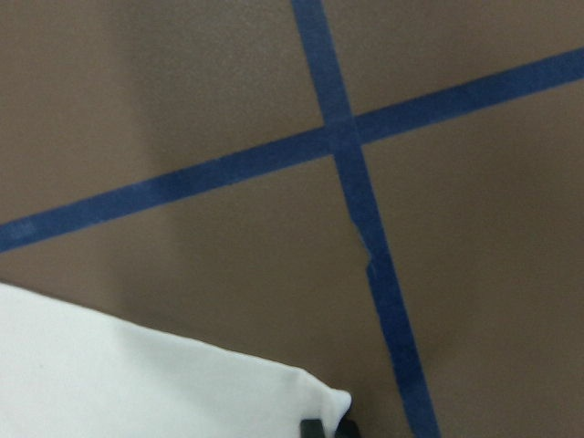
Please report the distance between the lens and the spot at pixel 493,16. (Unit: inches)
5.6in
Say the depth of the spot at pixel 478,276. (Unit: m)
0.149m
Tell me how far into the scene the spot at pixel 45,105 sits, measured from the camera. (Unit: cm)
15.2cm
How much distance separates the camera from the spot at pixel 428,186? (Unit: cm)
14.8cm
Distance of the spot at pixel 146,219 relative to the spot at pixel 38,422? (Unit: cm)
8.9cm
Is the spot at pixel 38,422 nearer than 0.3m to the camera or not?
yes
